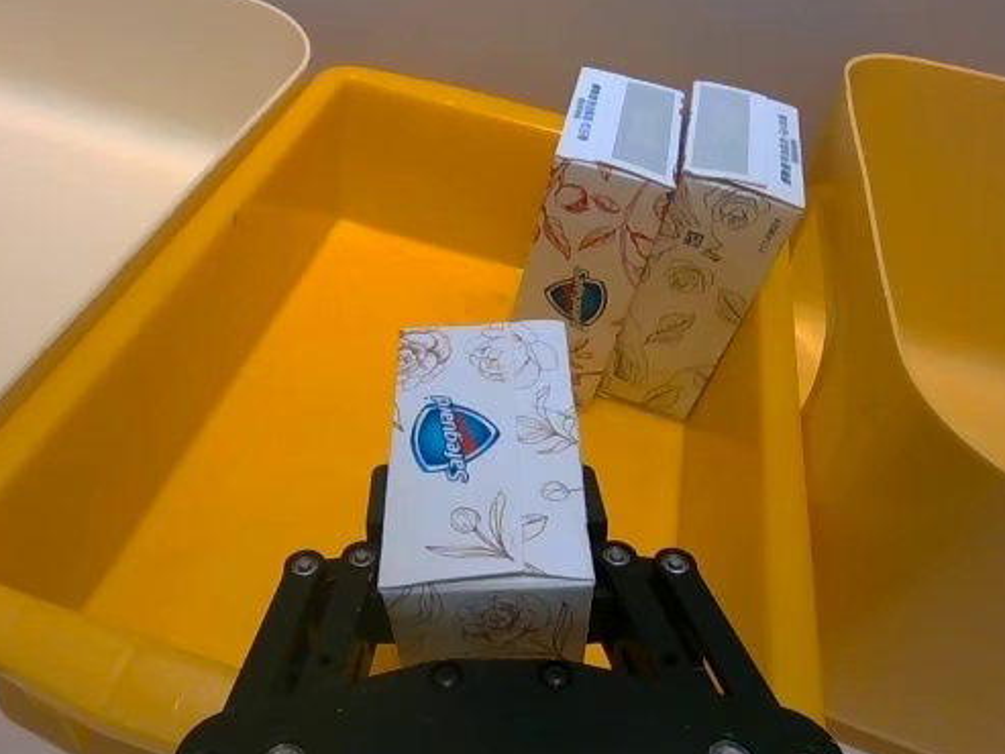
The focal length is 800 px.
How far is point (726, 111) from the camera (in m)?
0.252
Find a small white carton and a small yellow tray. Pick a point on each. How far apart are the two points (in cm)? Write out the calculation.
Small white carton: pixel (738, 200), depth ≈ 22.7 cm
Small yellow tray: pixel (98, 543), depth ≈ 21.4 cm
Gap across the image ≈ 20.0 cm
Depth gap = 22.7 - 21.4 = 1.3 cm
Distance = sqrt(gap across the image^2 + depth gap^2) = sqrt(20.0^2 + 1.3^2) = 20.0 cm
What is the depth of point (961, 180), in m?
0.292
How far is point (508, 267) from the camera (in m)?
0.345
